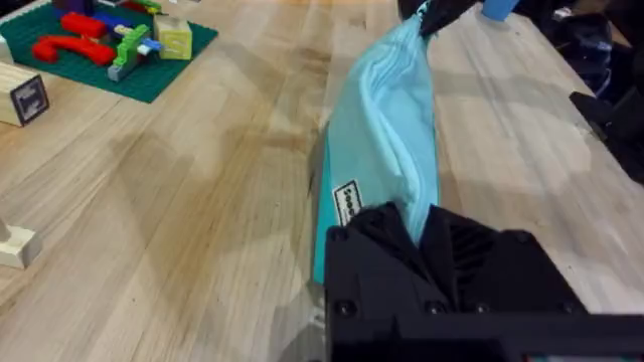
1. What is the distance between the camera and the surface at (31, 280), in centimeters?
Roughly 19.2cm.
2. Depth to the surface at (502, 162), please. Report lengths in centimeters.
Estimated at 39.1cm.
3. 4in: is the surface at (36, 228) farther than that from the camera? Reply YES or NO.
YES
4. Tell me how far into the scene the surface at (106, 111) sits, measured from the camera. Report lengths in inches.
It's about 11.5in away.
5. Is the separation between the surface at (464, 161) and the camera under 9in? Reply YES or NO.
NO
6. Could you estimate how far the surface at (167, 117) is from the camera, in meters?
Estimated at 0.307m.
